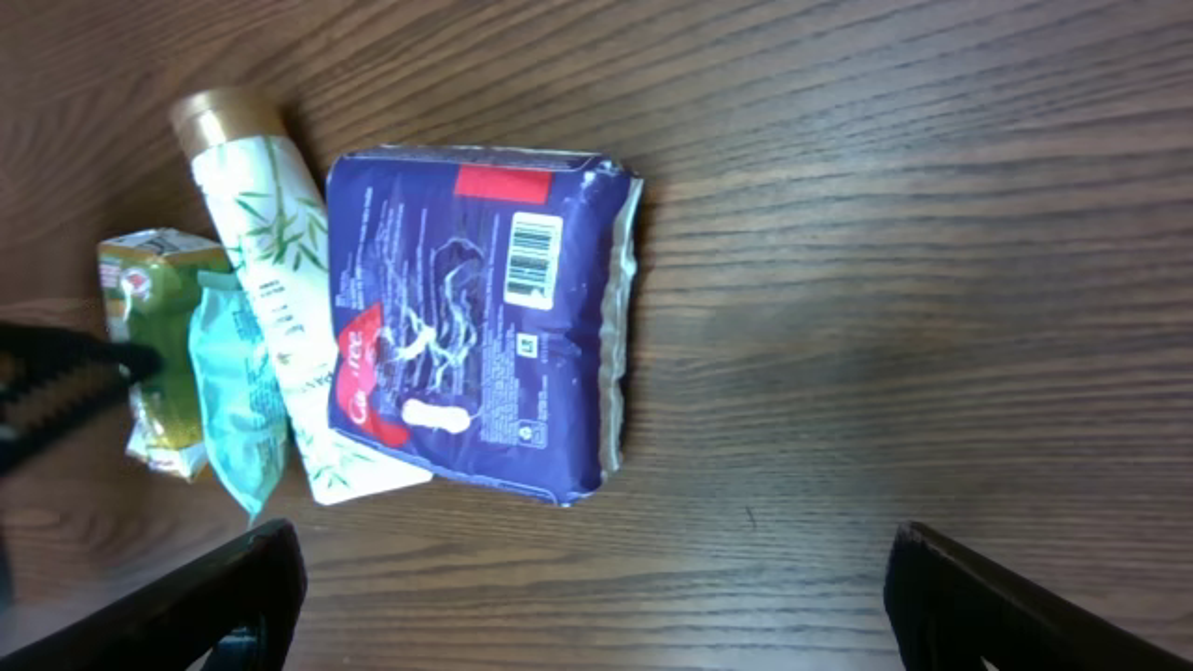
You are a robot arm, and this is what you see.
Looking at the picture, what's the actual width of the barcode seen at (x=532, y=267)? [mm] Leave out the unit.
18
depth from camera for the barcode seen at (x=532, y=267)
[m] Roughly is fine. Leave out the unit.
0.22
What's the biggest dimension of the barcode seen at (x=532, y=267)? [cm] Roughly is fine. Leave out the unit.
3
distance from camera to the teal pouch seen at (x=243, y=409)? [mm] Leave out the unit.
302
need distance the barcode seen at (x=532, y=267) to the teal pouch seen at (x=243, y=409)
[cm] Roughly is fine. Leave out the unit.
19
